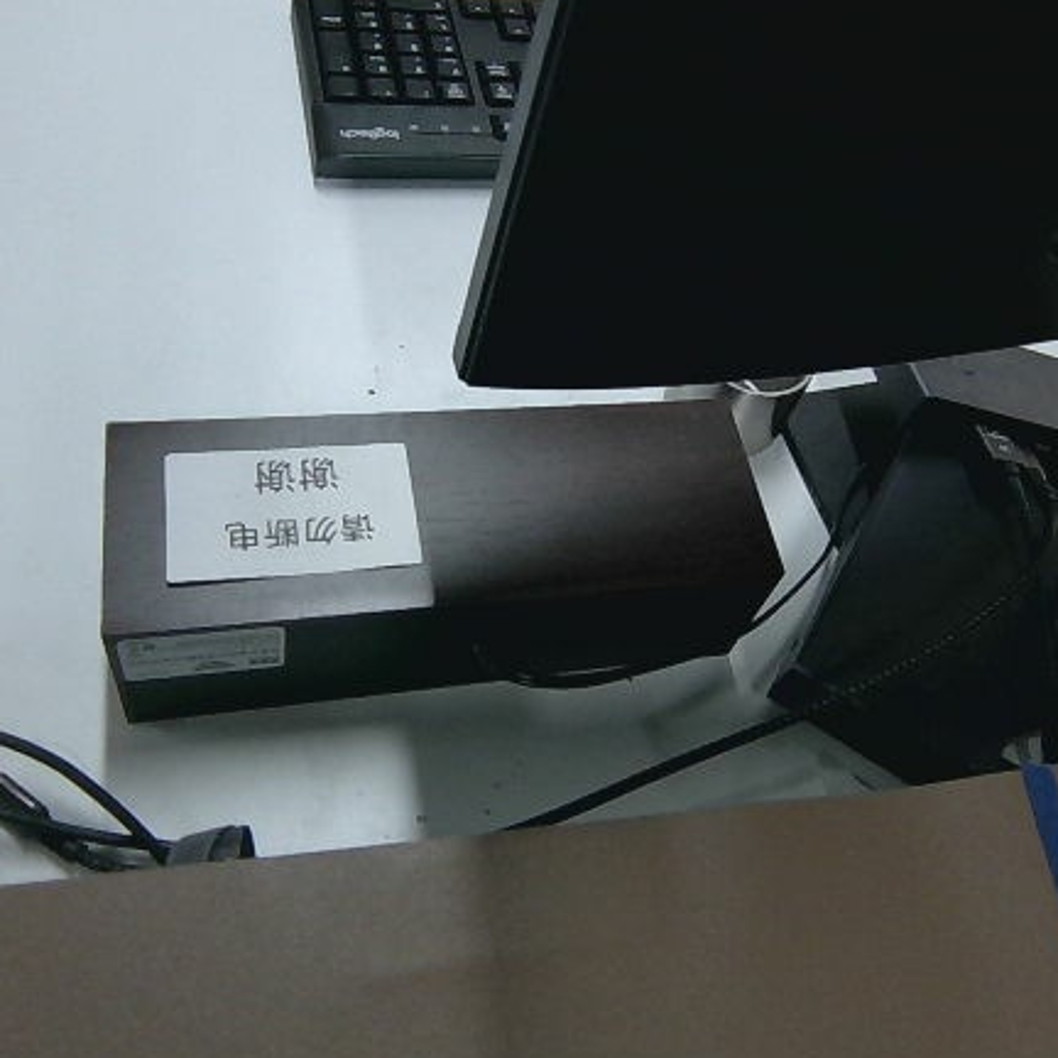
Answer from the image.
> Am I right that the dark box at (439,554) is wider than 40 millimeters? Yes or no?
Yes
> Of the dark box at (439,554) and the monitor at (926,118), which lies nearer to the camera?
The monitor is the nearer one.
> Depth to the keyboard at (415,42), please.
612 millimeters, roughly.
